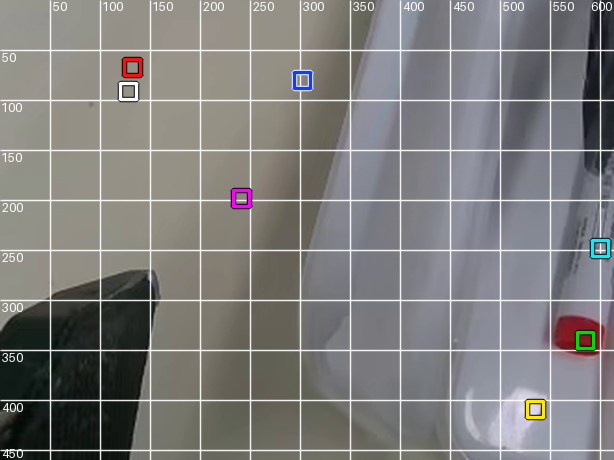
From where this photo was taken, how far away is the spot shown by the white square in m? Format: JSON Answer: {"value_m": 0.243}
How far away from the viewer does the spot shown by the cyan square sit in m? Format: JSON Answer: {"value_m": 0.213}
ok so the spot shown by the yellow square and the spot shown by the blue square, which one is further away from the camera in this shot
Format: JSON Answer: {"value": "spot shown by the blue square"}
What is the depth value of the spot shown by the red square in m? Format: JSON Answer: {"value_m": 0.246}
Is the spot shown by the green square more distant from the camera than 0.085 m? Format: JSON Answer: {"value": true}
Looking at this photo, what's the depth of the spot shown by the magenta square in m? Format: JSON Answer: {"value_m": 0.228}
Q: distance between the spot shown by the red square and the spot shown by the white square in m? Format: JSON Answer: {"value_m": 0.010}
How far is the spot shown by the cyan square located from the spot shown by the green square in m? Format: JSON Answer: {"value_m": 0.031}
